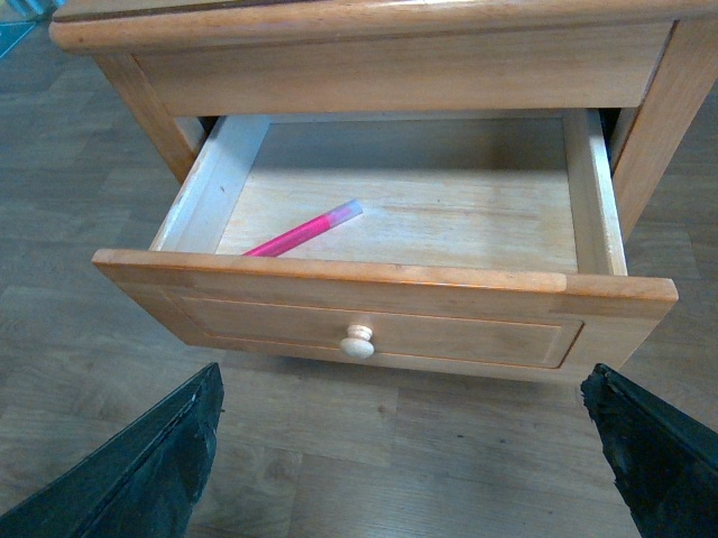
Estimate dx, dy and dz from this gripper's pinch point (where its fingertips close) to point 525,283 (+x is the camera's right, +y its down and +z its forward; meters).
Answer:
(0.084, -0.018, 0.148)

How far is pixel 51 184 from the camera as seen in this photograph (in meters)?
1.030

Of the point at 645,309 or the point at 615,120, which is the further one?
the point at 615,120

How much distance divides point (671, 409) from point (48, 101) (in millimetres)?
1556

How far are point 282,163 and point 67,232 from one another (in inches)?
27.28

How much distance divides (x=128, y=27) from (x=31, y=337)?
71.3 cm

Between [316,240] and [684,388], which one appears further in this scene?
[684,388]

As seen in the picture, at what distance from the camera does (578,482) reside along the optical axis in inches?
21.39

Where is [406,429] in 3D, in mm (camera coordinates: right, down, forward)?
(64, 213, 610)

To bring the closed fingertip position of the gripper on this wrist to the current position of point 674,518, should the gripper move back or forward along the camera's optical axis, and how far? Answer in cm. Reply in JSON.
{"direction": "back", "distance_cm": 2.5}

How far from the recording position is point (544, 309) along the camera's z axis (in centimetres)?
26.0

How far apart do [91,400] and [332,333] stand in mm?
583

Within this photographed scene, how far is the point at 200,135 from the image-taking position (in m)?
0.427

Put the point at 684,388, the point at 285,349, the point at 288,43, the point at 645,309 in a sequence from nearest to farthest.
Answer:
1. the point at 645,309
2. the point at 288,43
3. the point at 285,349
4. the point at 684,388

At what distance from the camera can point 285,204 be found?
458mm

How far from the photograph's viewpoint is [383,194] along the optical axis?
1.461 feet

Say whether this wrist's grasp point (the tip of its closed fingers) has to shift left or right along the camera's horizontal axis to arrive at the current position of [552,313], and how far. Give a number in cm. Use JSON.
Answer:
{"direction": "right", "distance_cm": 10.6}

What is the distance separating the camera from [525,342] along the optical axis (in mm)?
298

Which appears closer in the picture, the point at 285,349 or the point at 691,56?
the point at 691,56

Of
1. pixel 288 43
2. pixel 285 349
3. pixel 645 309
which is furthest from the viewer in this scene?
pixel 285 349

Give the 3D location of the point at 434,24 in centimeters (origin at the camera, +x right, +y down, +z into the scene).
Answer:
(4.6, -15.4, 27.2)

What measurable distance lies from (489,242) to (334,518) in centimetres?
40.6

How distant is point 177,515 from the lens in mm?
80

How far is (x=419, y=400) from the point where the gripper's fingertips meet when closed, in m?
0.556

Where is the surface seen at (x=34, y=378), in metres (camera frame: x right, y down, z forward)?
(-0.557, 0.178, 0.755)

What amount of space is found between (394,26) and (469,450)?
507mm

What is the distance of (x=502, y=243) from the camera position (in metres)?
0.392
